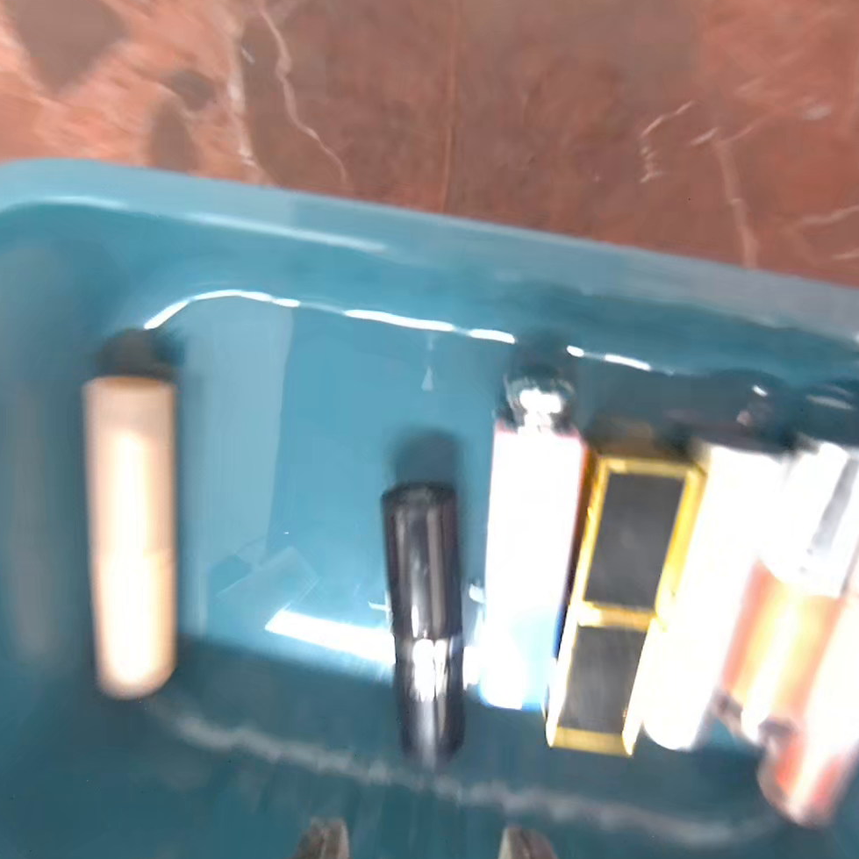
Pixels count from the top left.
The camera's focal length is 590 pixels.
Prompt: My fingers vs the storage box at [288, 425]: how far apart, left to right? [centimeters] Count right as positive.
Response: -3.8

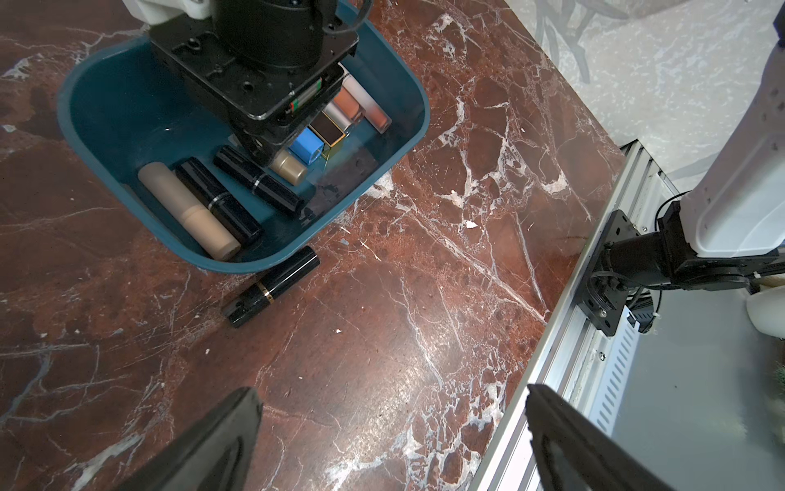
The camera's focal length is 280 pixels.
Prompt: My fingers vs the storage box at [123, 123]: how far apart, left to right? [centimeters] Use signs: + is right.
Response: -19.4

